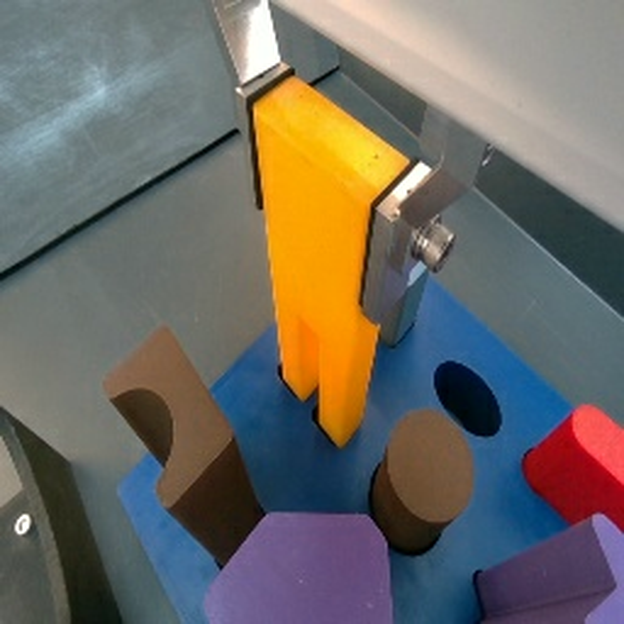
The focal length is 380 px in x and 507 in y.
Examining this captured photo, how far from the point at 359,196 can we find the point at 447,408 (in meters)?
0.217

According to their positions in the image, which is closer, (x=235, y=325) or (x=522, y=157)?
(x=522, y=157)

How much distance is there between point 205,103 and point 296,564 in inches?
15.90

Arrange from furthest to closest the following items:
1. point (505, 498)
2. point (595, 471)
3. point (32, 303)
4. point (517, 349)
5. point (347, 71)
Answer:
point (347, 71) > point (32, 303) > point (517, 349) > point (505, 498) > point (595, 471)

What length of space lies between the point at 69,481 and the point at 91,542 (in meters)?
0.037

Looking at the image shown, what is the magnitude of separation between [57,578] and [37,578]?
0.222 ft

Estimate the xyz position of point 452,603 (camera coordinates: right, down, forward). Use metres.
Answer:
(0.077, 0.114, 0.196)

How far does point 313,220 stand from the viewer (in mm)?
130

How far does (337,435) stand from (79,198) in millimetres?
321

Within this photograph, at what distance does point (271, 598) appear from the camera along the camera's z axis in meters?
0.107

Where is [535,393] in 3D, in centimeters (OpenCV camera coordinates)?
(14.8, 4.0, 24.3)

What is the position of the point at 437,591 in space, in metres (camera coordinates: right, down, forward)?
(0.070, 0.111, 0.199)

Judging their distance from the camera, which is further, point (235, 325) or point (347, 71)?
point (347, 71)

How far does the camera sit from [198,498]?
0.438 feet

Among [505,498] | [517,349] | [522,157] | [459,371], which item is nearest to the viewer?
[522,157]

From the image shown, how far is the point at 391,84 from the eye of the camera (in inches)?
17.52

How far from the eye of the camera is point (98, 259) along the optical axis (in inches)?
14.37

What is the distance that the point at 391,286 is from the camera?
0.123 metres

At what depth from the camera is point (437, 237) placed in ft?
0.344

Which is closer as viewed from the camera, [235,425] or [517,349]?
[235,425]

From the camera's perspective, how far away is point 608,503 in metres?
0.181

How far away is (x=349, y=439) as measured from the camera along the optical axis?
23.4 centimetres

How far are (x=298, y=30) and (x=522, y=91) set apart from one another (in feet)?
1.542
